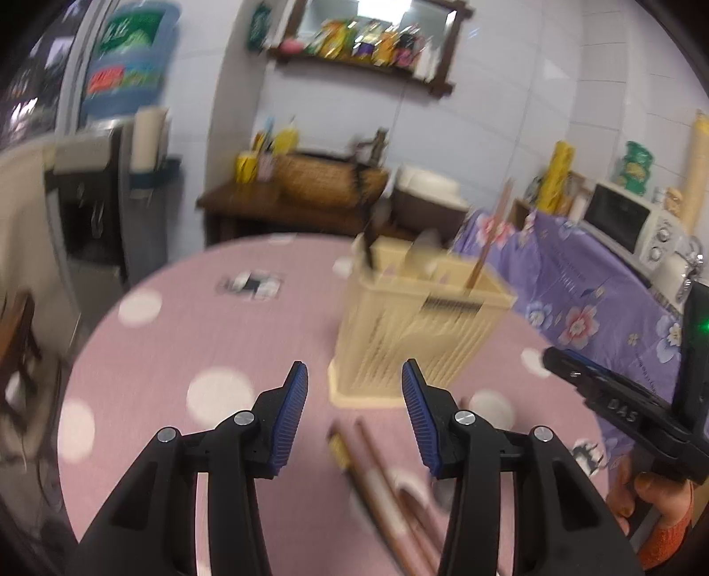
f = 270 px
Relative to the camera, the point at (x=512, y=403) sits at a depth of 0.311 m.
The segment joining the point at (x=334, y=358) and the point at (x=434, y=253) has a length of 0.157 m.
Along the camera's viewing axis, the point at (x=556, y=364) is 0.159 m out.
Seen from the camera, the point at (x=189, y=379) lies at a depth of 0.239 m.
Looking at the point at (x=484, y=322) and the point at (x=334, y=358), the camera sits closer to the point at (x=484, y=322).
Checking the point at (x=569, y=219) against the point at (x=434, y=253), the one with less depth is the point at (x=434, y=253).
